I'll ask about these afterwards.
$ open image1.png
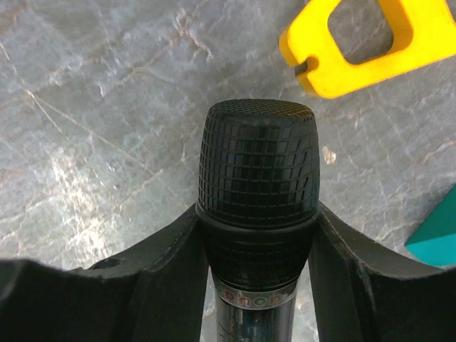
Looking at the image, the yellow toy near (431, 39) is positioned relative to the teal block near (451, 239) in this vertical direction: up.
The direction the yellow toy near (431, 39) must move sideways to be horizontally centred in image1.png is left.
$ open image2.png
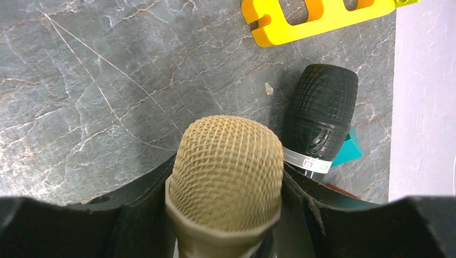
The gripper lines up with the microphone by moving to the right.
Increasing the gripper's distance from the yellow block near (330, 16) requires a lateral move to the left.
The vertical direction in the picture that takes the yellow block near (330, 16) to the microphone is down.
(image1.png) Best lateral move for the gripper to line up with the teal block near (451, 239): right.
